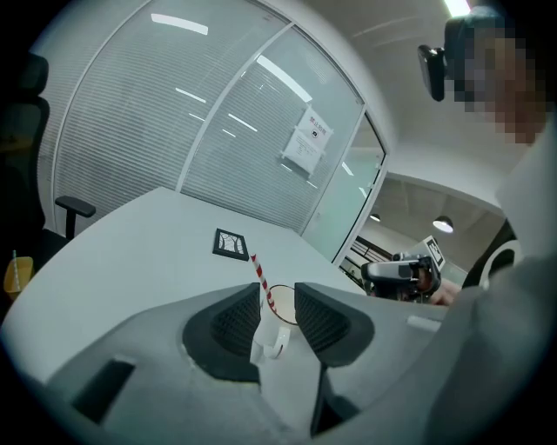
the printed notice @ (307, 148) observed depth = 946 mm
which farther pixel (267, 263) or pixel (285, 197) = pixel (285, 197)
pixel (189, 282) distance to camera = 222 mm
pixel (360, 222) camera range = 1773 mm
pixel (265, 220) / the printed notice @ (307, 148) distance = 669 mm
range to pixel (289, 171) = 976 mm
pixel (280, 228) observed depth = 1009 mm
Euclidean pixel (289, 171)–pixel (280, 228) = 445 mm
